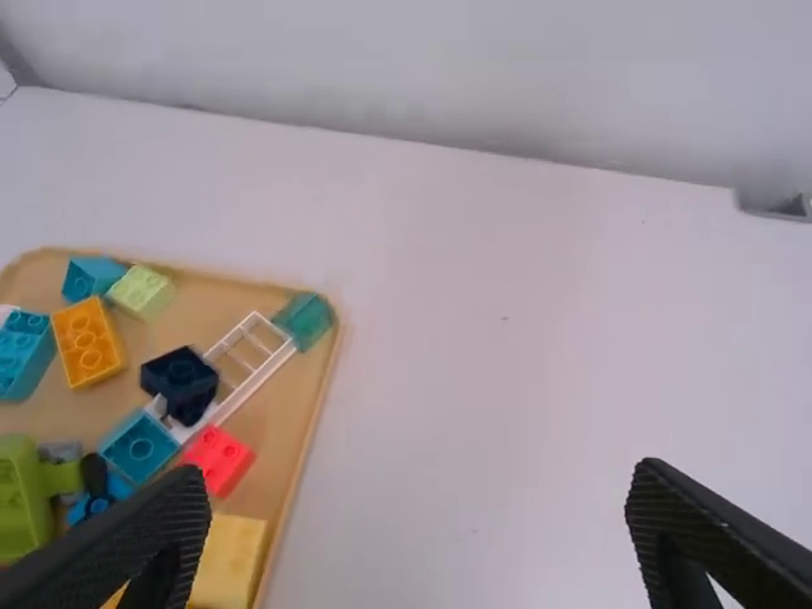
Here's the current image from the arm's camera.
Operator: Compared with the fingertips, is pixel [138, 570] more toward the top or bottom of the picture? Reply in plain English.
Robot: Pixel [138, 570] is closer to the bottom edge than the fingertips.
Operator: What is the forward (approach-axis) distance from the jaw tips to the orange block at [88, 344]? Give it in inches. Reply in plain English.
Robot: Only counting the approach direction, the orange block at [88, 344] is forward of the fingertip plane by 8.8 inches.
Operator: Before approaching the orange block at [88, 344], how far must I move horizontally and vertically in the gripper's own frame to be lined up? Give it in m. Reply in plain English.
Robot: In the gripper's frame, pointing the fingers straight at the orange block at [88, 344] calls for a shift of 0.227 metres left and 0.098 metres down.
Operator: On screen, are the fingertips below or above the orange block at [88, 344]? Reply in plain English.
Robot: The fingertips appear below the orange block at [88, 344] in the image.
